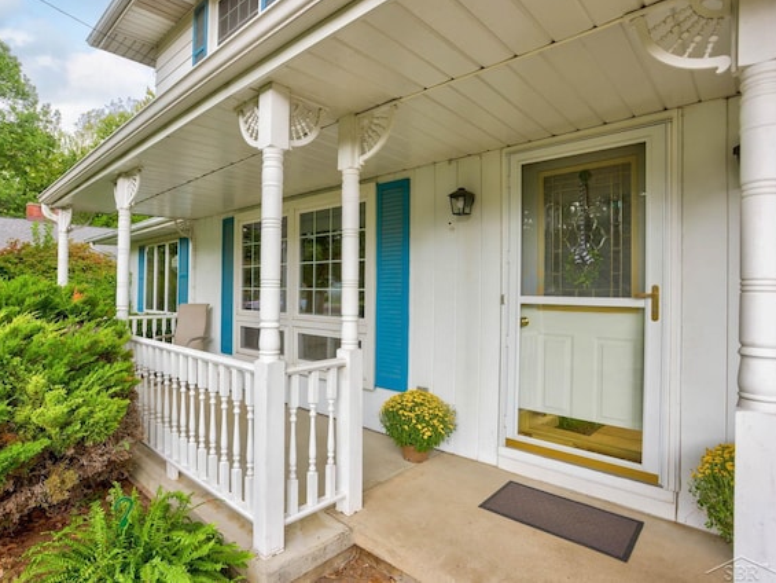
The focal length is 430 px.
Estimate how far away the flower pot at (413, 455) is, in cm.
310.4
